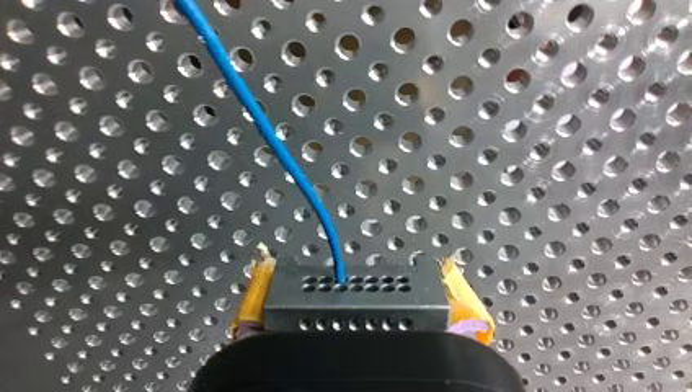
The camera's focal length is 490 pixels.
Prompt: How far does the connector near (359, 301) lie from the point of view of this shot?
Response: 0.110 metres

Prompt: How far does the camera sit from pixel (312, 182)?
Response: 0.211 metres

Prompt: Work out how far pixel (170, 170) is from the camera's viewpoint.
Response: 0.212 metres

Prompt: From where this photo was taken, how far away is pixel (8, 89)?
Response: 0.198 metres

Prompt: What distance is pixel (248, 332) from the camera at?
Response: 0.112 metres

